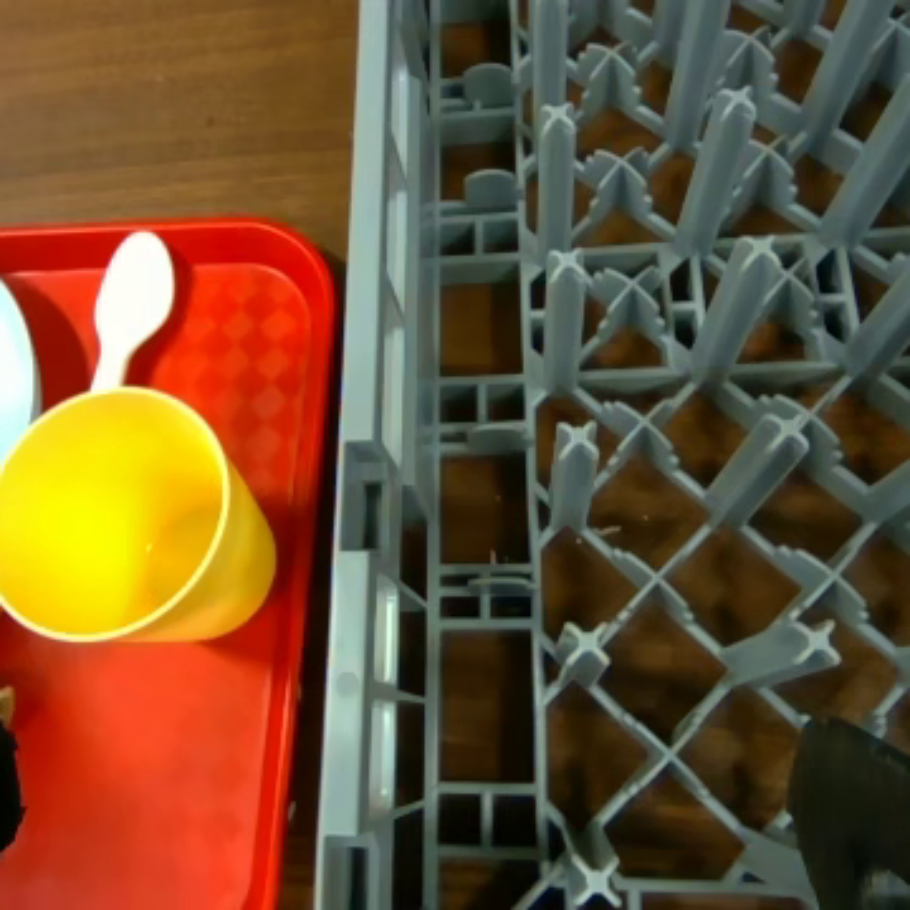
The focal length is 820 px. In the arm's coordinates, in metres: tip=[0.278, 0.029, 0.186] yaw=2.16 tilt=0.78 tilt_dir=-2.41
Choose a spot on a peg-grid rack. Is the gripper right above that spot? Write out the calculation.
Peg-grid rack: at (741, 380)
Spot straight below the gripper: (481, 751)
Error right in the picture ≈ 0.097 m
Error up in the picture ≈ 0.125 m
Picture right, in the arm's axes = (cos(yaw), sin(yaw)) = (cos(2.16), sin(2.16)) = (-0.556, 0.831)
Picture up, in the arm's axes = (-sin(yaw), cos(yaw)) = (-0.831, -0.556)
Move = error right · picture right + error up · picture up = 0.097 · (-0.556, 0.831) + 0.125 · (-0.831, -0.556) = (-0.158, 0.011) m
Target = tip + move = (0.278, 0.029) + (-0.158, 0.011) = (0.120, 0.040) m
Distance to move = √((-0.158)² + 0.011²) = 0.158 m
Lined up (within 0.02 m)? 0.158 ≥ 0.02, so no
